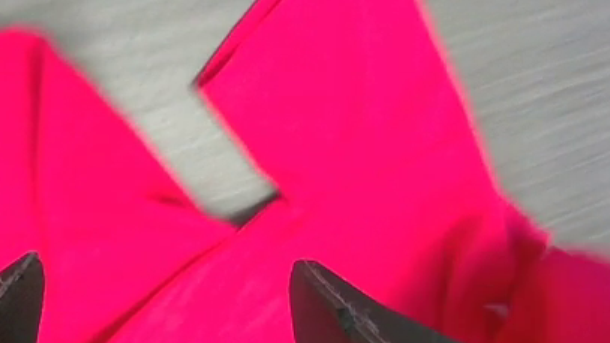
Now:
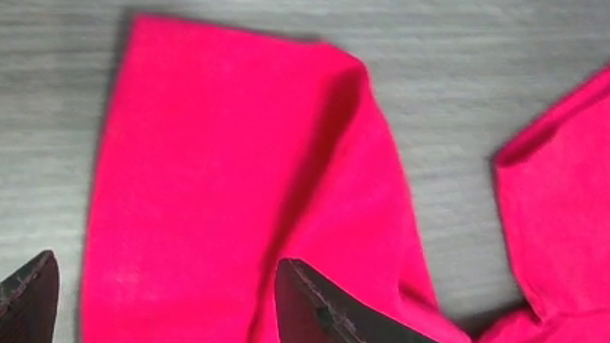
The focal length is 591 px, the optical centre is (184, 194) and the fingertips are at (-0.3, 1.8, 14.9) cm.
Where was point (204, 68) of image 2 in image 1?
out of view
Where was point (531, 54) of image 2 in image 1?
[189, 2]
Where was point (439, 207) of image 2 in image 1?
[167, 131]
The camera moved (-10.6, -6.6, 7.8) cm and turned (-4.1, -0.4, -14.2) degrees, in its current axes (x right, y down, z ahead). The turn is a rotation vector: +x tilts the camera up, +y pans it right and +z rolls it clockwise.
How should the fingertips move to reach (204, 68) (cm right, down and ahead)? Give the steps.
Same point in image 1: out of view, so can't triangulate
Depth by eye: about 19.9 cm
Right of the camera = (x - centre x) * depth / focal length = (204 - 184) * 19.9 / 591 = 0.7 cm
Down from the camera = (y - centre y) * depth / focal length = (68 - 194) * 19.9 / 591 = -4.2 cm
From the fingertips = (right, down, depth) - fingertips = (0.7, -4.2, 19.9) - (-0.3, 1.8, 14.9) = (1.0, -6.0, 5.0) cm
Is that point where the fingertips would close? no
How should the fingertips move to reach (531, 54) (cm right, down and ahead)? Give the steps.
Same point in image 1: (189, 2)
Lens distortion: small
Corrected for the turn = (189, 2) rotated by (4.1, 0.4, 14.2) degrees = (247, -38)
Parallax in x = 247 - 531 = -284 px
Pixels from centre = 247 - 184 = 63 px
Depth = (focal length * move right - pixels from centre * move ahead) / parallax = (591 * (-10.6) - 63 * 7.8) / (-284) = (-6264.6 - 491.4) / (-284) = -6756 / (-284) = 23.8 cm
Right of the camera: about 14.2 cm
Down from the camera: about -5.7 cm
From the fingertips = (right, down, depth) - fingertips = (14.2, -5.7, 23.8) - (-0.3, 1.8, 14.9) = (14.5, -7.5, 8.9) cm
Is that point where the fingertips would close? no
